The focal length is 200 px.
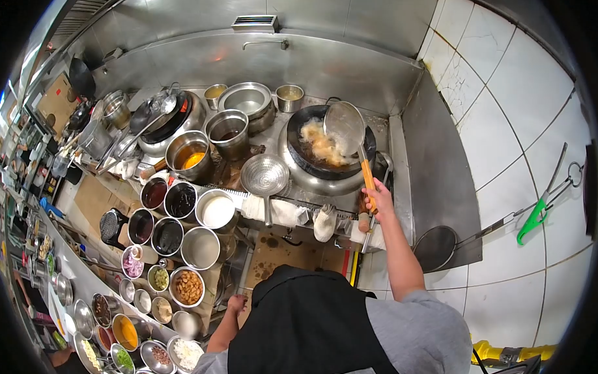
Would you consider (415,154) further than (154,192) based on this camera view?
Yes

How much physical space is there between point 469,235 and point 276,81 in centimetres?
129.8

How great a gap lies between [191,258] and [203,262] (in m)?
0.05

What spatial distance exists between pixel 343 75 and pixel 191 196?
110.0cm

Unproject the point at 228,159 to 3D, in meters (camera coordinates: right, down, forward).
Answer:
(-0.376, -0.147, 1.022)

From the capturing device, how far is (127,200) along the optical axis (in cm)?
144.9

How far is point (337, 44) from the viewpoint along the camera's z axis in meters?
0.89

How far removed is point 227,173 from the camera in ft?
3.24

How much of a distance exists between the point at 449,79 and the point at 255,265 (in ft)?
5.34

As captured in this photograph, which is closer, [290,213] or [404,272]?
[404,272]

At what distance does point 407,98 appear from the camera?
103.1cm

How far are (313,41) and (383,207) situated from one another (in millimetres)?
933

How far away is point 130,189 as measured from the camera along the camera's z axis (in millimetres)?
1525

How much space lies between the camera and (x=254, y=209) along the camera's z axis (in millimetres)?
855

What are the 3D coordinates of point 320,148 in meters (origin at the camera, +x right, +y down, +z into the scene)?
(0.098, -0.177, 0.897)

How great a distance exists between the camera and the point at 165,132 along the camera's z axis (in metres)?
0.96

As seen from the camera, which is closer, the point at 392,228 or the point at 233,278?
the point at 392,228

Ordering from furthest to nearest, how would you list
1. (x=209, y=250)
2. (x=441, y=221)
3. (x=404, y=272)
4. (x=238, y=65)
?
(x=238, y=65) > (x=209, y=250) > (x=441, y=221) > (x=404, y=272)

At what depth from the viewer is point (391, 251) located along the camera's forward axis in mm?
497

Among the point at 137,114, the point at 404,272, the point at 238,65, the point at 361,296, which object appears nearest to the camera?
the point at 361,296

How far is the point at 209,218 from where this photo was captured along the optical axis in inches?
30.81

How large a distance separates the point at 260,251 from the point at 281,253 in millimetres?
164

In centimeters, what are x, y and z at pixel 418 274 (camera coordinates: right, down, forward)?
(32.0, 23.2, 42.5)
